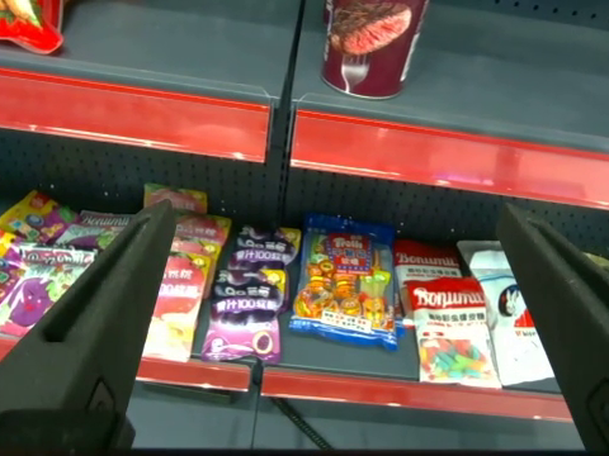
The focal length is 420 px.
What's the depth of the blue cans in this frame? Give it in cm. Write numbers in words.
Blue cans not visible.
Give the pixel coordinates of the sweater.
Not found.
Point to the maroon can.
(372, 43)
